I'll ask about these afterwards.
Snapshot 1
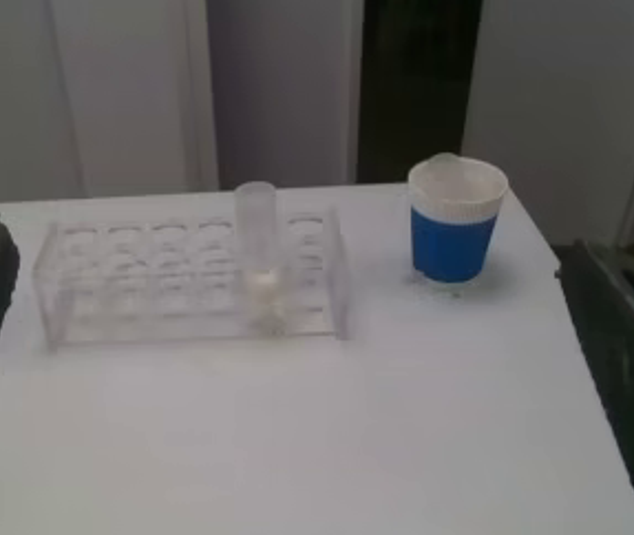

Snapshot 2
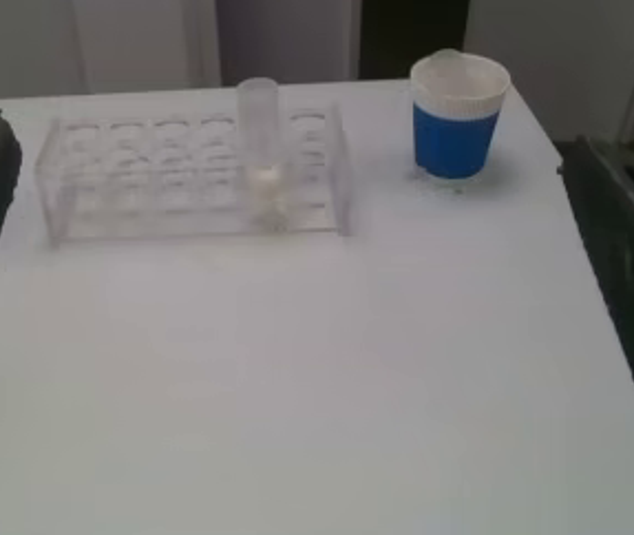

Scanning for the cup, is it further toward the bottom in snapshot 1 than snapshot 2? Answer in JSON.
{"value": "yes"}
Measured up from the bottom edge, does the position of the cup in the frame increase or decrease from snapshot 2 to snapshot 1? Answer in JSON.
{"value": "decrease"}
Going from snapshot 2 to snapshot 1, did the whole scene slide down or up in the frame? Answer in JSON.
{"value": "down"}
